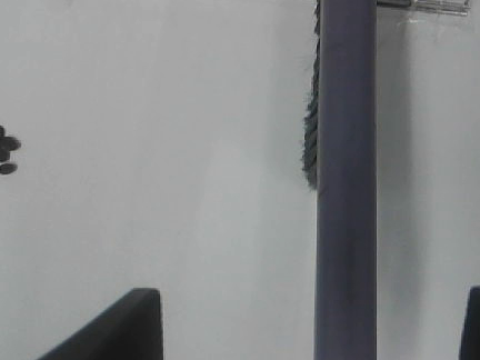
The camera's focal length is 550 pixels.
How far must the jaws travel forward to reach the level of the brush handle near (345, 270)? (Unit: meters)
0.114

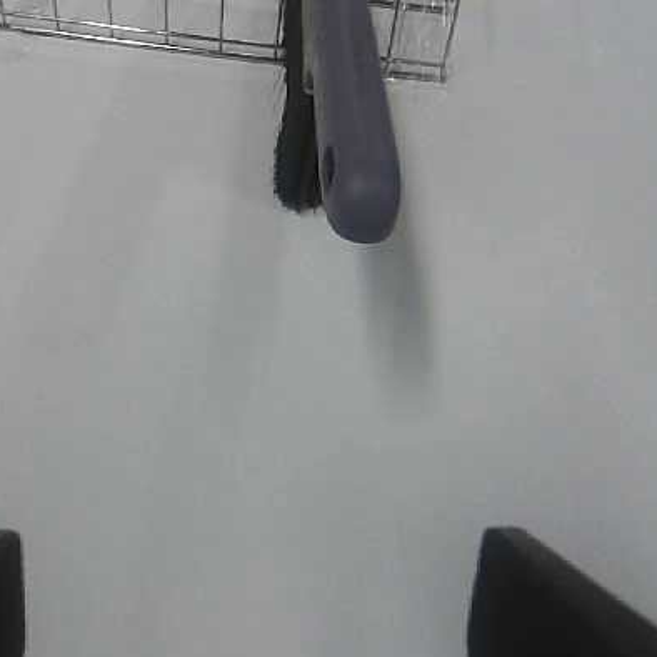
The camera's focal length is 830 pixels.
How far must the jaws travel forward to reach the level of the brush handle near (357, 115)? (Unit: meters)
0.221

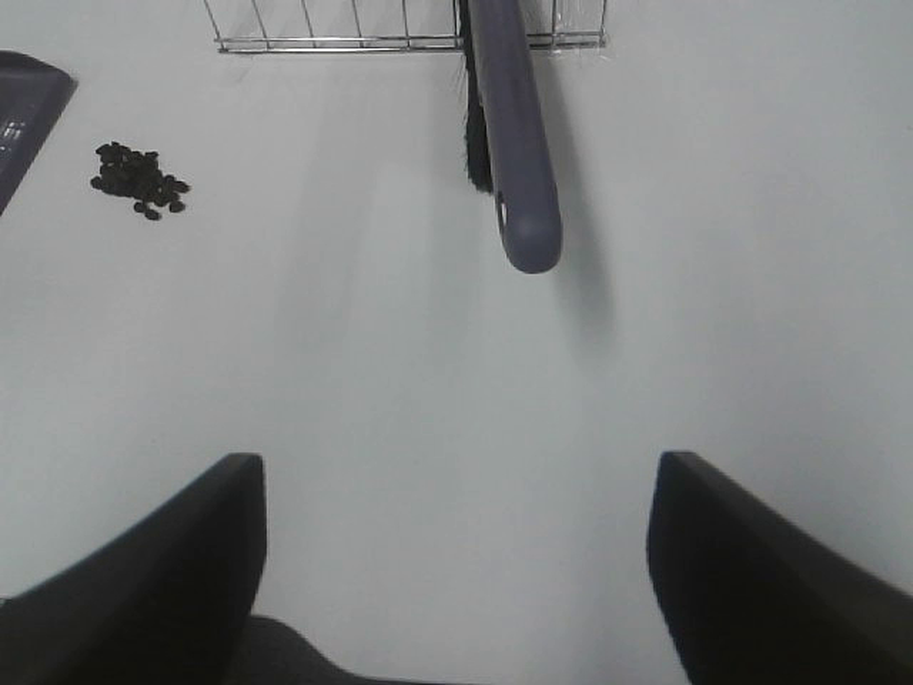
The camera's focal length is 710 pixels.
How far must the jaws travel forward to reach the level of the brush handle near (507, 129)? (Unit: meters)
0.240

